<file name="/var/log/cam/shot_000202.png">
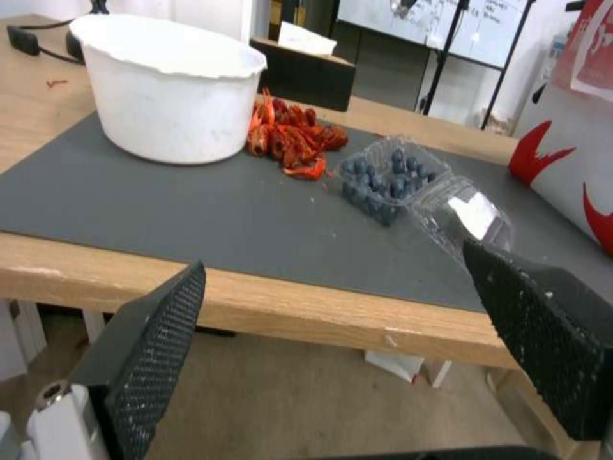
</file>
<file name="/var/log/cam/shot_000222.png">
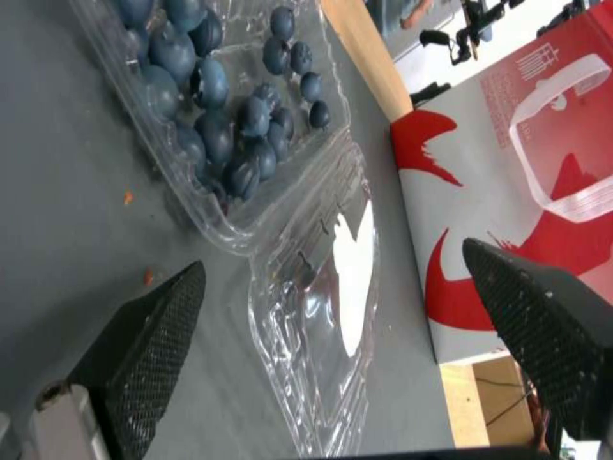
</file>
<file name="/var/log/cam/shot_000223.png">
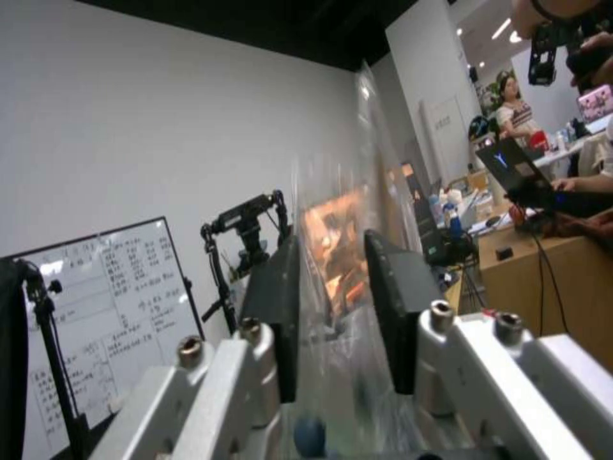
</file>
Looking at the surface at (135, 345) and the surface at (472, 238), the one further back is the surface at (135, 345).
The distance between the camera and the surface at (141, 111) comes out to 2383 mm.
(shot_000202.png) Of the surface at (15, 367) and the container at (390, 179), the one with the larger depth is the surface at (15, 367).
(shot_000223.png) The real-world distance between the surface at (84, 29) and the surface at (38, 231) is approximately 1193 mm.
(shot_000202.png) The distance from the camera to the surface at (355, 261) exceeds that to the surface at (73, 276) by 85 mm.
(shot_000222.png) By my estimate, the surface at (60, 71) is 115 mm from the camera.
